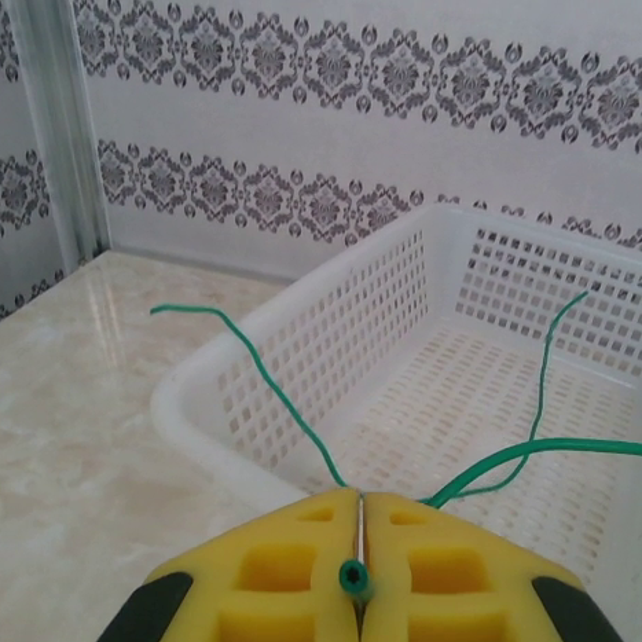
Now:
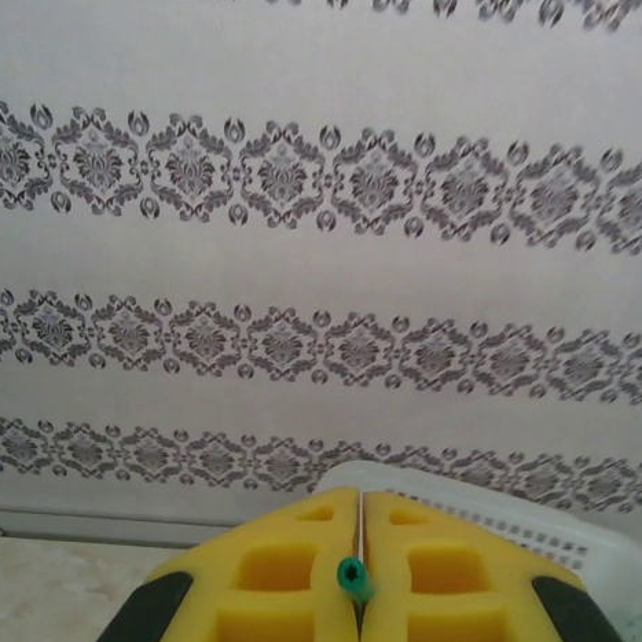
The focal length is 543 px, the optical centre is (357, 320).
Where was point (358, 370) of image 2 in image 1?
[467, 107]
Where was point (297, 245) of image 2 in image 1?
out of view
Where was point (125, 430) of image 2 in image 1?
[251, 168]
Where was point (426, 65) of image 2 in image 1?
out of view
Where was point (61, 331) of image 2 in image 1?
[214, 53]
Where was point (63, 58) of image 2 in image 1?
out of view
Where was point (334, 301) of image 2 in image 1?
[454, 24]
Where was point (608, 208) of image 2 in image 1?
out of view
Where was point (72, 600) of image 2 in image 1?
[187, 296]
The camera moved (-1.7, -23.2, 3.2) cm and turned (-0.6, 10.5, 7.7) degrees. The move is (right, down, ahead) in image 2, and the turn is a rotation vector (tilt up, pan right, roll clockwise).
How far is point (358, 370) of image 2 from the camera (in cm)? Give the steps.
Match in image 1: (467, 107)
Lens distortion: small
Corrected for the turn = (467, 107) rotated by (0.6, -10.5, -7.7) degrees = (337, 98)
Disparity in y = 98 − 370 = -272 px
Pixels from centre = 98 − 320 = -222 px
Depth = (focal length × move down − pixels from centre × move ahead) ÷ disparity = (543 × (-23.2) − (-222) × 3.2) ÷ (-272) = (-12597.6 − (-710.4)) ÷ (-272) = -11887.2 ÷ (-272) = 43.7 cm
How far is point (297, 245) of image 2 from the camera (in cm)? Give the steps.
Match in image 1: out of view, so can't triangulate
Estimated depth ≈ 37.8 cm
